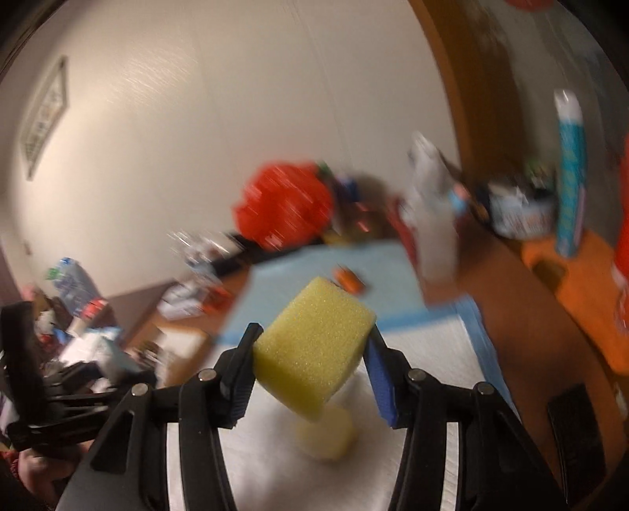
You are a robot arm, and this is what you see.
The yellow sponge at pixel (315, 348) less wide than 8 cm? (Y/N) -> Y
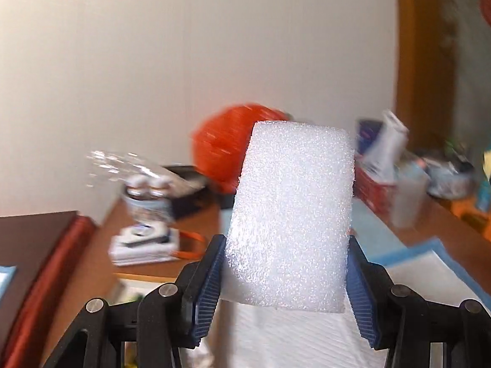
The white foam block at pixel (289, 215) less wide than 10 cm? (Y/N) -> Y
